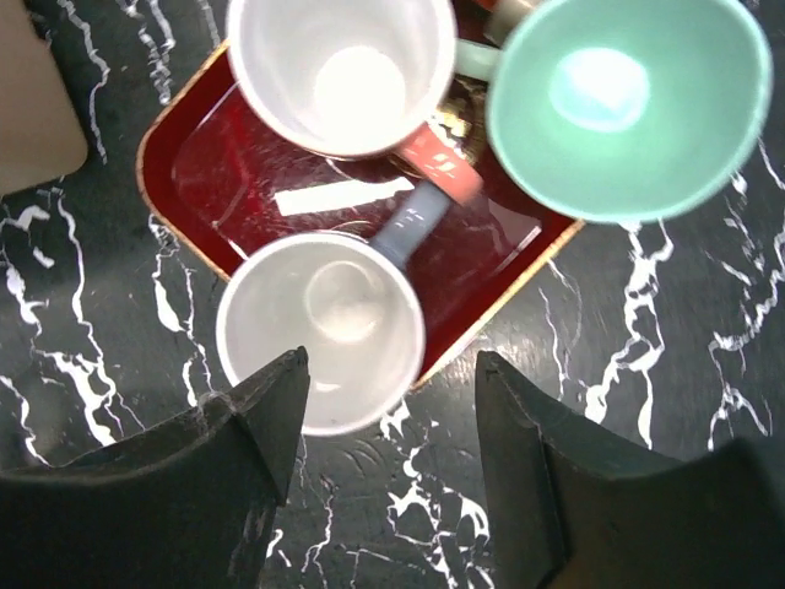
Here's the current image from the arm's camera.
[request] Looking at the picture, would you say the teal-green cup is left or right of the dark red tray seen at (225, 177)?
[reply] right
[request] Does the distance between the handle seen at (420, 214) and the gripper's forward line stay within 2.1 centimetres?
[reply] Yes.
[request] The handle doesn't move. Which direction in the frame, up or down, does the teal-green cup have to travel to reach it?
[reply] down
